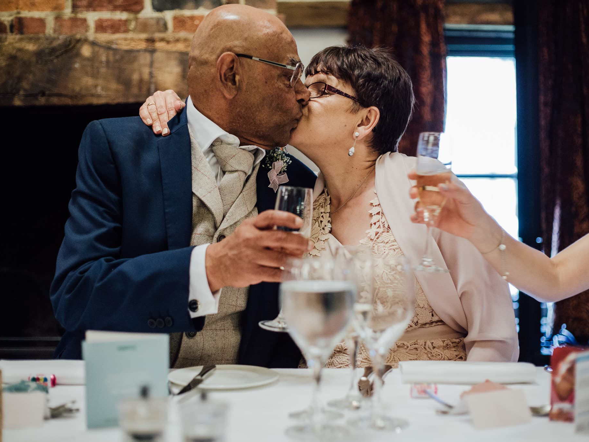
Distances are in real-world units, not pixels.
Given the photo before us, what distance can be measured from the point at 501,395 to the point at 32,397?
27.4 inches

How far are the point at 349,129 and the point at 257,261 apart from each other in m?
0.82

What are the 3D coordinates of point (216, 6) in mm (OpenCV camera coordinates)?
(-333, -916, 2373)

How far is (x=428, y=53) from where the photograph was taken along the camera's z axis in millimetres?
3070

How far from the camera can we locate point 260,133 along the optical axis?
1.84 meters

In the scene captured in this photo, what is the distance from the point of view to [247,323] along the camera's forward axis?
161cm

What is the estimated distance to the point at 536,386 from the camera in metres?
1.07

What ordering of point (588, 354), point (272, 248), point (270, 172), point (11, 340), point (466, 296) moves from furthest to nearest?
1. point (11, 340)
2. point (270, 172)
3. point (466, 296)
4. point (272, 248)
5. point (588, 354)

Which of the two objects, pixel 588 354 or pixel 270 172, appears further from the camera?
pixel 270 172

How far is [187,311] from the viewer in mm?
1274

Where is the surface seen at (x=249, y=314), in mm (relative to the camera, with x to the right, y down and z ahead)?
(-132, 271, 1612)

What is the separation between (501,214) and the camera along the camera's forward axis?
11.3 ft

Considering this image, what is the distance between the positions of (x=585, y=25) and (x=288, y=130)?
2.19 metres

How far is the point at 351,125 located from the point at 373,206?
0.96ft

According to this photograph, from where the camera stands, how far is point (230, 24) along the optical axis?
1.73 metres

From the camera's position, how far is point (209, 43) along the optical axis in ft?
5.73

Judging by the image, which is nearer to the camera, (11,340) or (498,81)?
(11,340)

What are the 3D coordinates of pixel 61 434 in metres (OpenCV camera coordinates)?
(-0.33, 0.31, 0.80)

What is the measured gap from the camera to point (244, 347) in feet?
5.28

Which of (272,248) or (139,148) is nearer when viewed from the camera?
(272,248)

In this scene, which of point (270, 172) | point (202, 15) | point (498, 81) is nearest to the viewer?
point (270, 172)

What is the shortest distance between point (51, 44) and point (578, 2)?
2742 millimetres

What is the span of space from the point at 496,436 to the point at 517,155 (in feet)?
8.70
